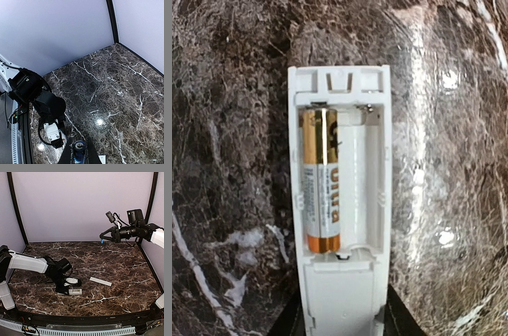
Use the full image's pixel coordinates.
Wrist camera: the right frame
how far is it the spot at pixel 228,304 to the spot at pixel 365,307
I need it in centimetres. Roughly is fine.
7 cm
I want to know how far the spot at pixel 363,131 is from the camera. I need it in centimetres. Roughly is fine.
7 cm
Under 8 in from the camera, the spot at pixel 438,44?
Yes
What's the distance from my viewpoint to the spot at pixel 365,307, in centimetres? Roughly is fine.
7 cm
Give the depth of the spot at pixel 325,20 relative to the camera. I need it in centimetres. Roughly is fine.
8 cm
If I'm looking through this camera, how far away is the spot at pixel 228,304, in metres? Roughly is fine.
0.09 m
